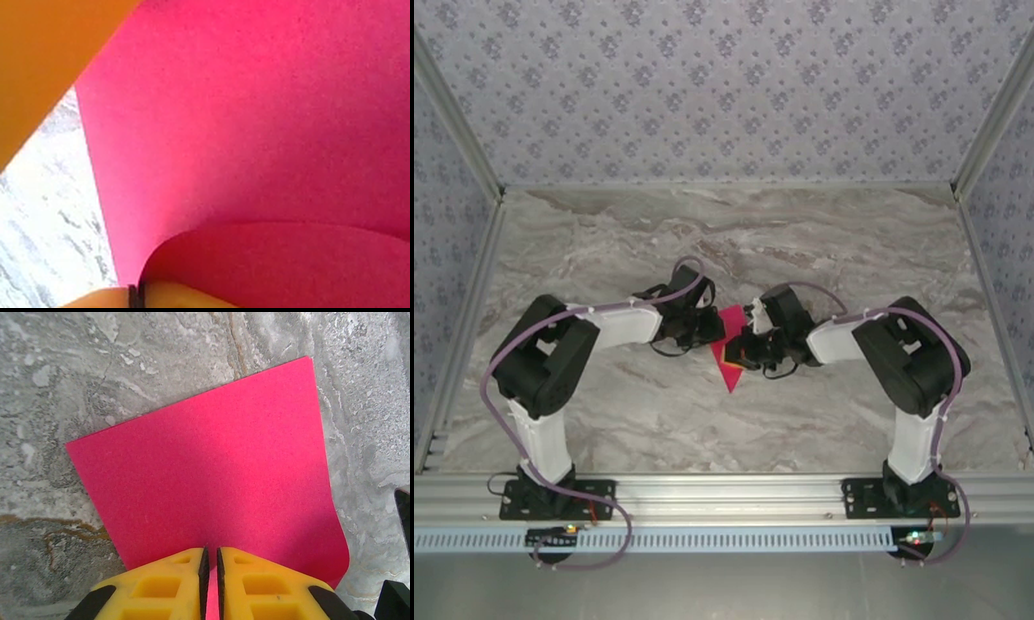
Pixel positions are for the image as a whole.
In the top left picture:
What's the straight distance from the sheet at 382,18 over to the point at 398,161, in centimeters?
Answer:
1.4
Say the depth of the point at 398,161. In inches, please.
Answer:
2.4
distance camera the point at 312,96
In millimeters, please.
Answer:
66
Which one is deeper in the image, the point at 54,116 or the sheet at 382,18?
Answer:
point at 54,116
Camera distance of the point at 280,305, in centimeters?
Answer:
8.0
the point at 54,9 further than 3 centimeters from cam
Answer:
Yes.
